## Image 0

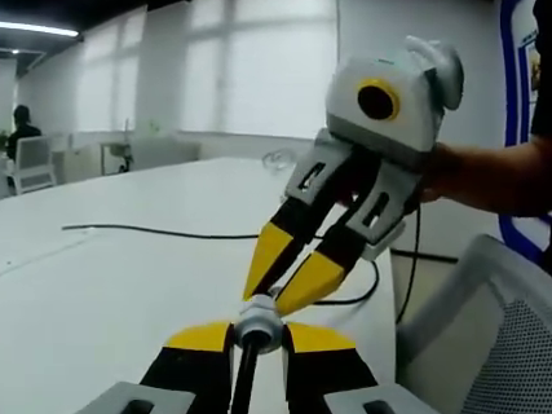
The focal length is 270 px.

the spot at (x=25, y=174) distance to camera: 1.72 meters
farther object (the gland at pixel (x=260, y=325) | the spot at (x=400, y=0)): the spot at (x=400, y=0)
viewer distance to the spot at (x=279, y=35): 2.24 meters
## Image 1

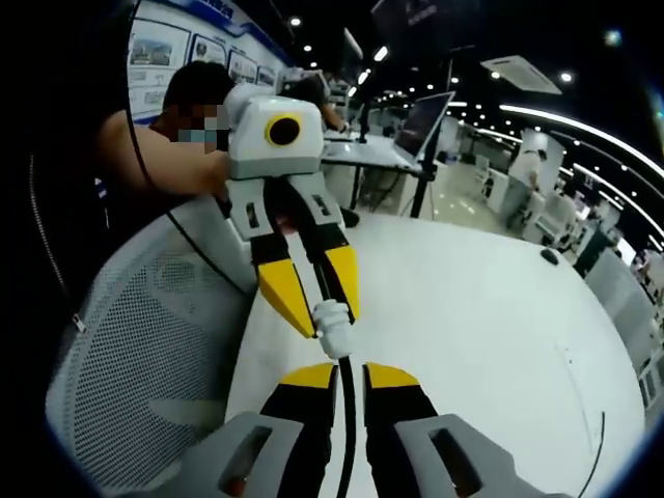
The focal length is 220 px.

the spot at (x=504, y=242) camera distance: 0.60 meters
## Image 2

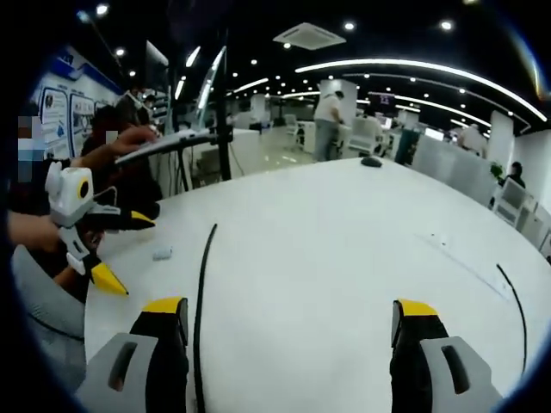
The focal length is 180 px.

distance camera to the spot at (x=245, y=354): 0.13 meters
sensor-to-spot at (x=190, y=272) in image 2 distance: 0.22 meters
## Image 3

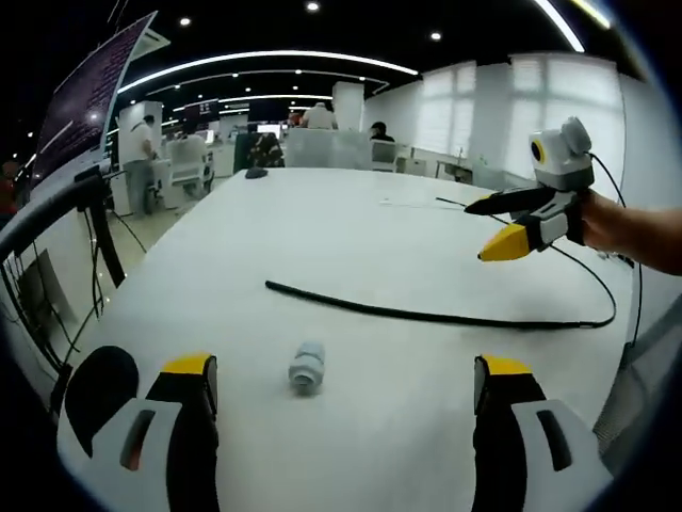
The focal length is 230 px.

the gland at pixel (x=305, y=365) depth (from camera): 0.13 meters
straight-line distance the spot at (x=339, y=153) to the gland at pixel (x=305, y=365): 1.15 meters
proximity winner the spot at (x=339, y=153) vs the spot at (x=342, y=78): the spot at (x=339, y=153)
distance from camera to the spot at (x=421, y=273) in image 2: 0.21 meters
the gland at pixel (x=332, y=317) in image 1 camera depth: 0.12 meters
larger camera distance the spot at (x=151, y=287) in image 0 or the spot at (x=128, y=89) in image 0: the spot at (x=128, y=89) in image 0
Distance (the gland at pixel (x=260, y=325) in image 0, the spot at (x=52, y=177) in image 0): 2.93 meters
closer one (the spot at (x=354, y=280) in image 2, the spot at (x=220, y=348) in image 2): the spot at (x=220, y=348) in image 2
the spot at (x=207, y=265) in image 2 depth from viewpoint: 0.23 meters
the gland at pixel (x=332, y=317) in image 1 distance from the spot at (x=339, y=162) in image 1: 0.47 meters
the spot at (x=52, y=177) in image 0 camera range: 2.02 meters
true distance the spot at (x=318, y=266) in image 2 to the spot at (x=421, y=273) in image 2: 0.17 meters
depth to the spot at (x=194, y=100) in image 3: 3.99 meters
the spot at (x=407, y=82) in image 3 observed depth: 3.75 meters
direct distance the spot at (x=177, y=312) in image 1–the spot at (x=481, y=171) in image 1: 4.85 meters
